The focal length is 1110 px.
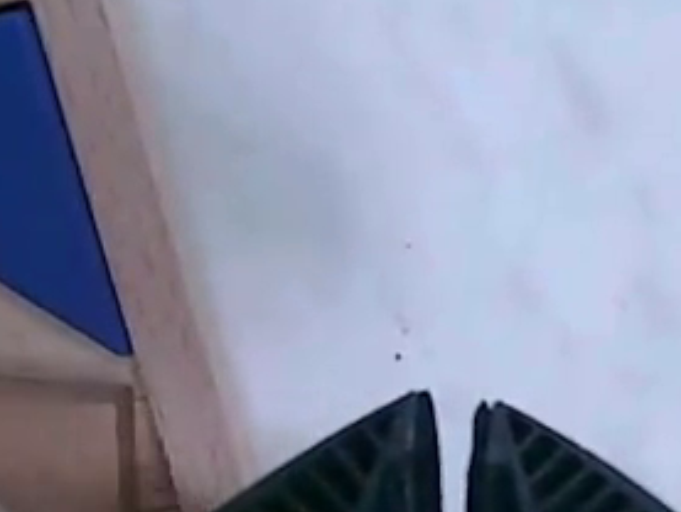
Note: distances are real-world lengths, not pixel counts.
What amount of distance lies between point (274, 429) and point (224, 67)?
5.3cm

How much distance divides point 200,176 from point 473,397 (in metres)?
0.050

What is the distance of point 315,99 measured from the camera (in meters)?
0.153

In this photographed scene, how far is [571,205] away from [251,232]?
0.148ft

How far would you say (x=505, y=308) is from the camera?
156 millimetres

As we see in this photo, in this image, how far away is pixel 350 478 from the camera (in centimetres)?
11.4

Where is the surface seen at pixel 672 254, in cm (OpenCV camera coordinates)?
(4.6, 0.0, 14.9)

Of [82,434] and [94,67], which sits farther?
[82,434]

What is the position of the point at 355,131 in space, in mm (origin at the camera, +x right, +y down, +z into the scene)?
(2, -17, 153)

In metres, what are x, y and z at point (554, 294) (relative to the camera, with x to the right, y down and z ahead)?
(0.030, 0.005, 0.154)

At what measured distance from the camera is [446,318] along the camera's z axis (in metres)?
0.158

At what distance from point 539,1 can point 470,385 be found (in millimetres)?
55

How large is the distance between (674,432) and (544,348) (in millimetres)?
23

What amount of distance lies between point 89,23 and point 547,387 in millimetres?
79

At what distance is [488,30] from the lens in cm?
14.7

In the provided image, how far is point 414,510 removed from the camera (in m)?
0.116

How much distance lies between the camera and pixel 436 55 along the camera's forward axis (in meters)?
0.149

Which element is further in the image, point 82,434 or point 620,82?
point 82,434

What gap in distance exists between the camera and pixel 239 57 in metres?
0.154

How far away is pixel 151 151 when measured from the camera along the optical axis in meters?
0.152
